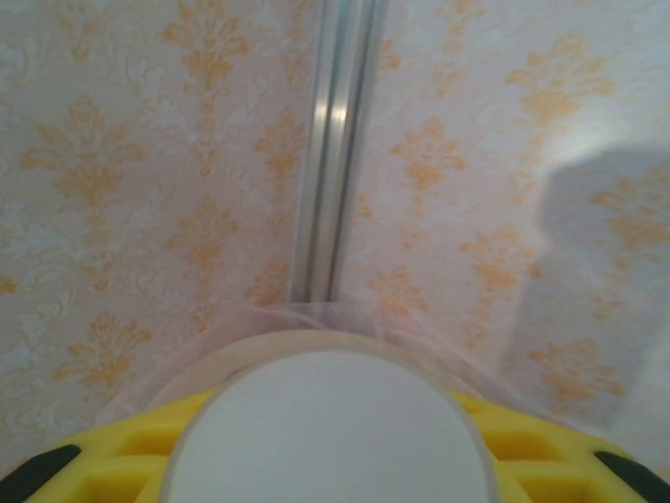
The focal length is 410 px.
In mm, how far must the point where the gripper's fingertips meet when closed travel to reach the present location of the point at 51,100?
184

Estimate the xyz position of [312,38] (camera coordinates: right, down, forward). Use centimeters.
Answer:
(-1.3, -15.6, 29.8)

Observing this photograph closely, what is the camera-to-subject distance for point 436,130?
0.30 meters

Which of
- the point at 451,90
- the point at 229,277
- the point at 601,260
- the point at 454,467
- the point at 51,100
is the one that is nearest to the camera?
the point at 454,467

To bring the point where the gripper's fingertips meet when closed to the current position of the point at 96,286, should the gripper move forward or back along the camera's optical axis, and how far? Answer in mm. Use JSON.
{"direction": "forward", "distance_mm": 136}

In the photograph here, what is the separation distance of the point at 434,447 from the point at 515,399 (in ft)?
0.98

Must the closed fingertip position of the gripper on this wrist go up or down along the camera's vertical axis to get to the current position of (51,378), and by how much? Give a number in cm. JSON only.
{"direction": "down", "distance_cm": 3.5}

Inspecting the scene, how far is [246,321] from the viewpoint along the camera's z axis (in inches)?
13.73

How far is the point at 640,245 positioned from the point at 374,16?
0.783ft

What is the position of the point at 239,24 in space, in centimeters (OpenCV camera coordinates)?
(-5.5, -13.7, 24.6)

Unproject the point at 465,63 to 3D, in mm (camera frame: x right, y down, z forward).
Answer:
(93, -130, 281)

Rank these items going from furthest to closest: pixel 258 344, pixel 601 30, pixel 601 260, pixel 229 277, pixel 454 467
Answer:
pixel 258 344
pixel 229 277
pixel 601 260
pixel 601 30
pixel 454 467

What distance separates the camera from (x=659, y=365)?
257 millimetres

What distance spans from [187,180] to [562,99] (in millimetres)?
238

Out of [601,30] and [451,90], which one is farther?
[451,90]

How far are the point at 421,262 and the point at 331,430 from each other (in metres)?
0.28

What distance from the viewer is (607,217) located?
254 millimetres

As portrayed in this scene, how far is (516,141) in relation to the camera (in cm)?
27.4

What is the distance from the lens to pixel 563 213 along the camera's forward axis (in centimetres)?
26.8

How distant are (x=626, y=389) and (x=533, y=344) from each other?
0.06m

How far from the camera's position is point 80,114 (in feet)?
0.63

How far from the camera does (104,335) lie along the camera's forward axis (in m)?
0.24

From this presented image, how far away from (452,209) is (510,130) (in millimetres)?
67

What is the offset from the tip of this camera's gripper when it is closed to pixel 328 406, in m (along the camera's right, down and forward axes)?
(-0.001, -0.009, -0.025)

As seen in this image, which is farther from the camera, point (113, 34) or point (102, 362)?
point (102, 362)

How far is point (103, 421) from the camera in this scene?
0.869 ft

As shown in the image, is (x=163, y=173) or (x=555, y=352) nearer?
(x=163, y=173)
